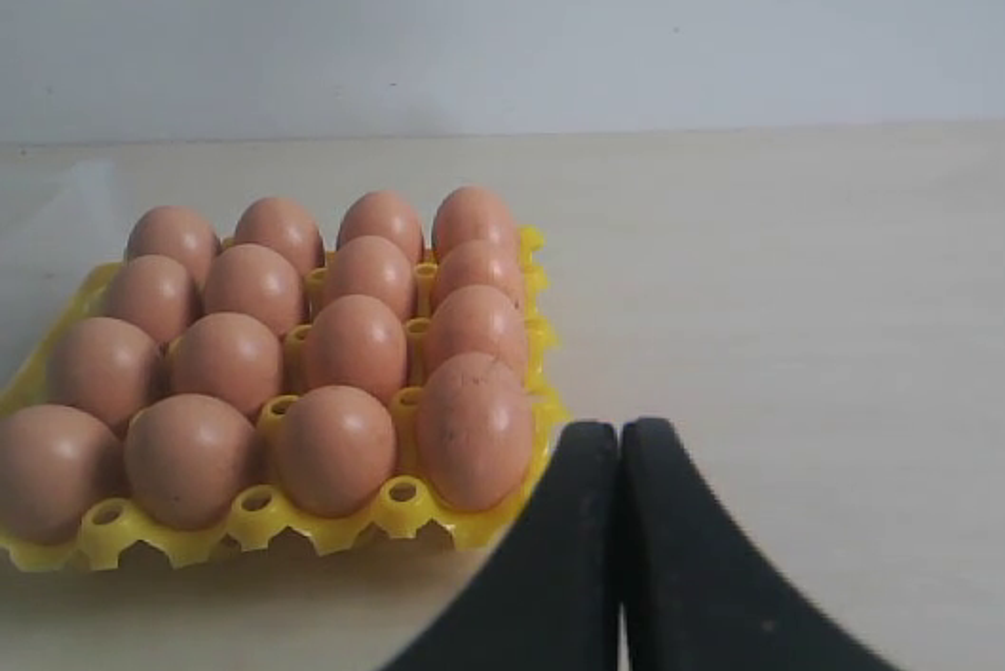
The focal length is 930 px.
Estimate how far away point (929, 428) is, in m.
0.42
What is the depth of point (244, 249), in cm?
41.0
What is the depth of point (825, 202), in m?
0.61
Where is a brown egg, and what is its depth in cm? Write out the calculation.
Position in the image: (61, 457)
Opposite edges: (60, 405), (60, 542)
Size in pixels = 542 - 405 = 137 px
Physical size ~ 4.6 cm
Depth = focal length * physical size / size in pixels = 930 * 4.6 / 137 = 31.2 cm
